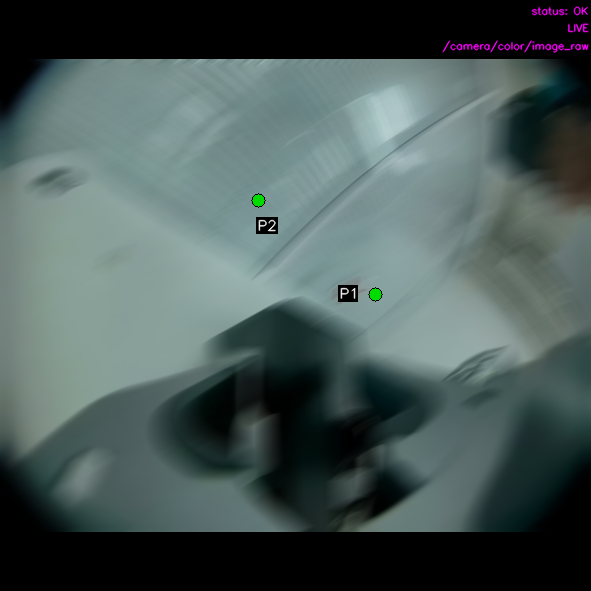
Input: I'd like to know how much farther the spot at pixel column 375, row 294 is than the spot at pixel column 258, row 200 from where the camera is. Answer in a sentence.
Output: The depth of the spot at pixel column 375, row 294 minus the depth of the spot at pixel column 258, row 200 comes out to 0.505 meters.
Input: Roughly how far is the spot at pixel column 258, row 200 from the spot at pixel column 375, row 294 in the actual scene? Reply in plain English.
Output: Straight-line distance, the spot at pixel column 258, row 200 to the spot at pixel column 375, row 294: 0.772 meters.
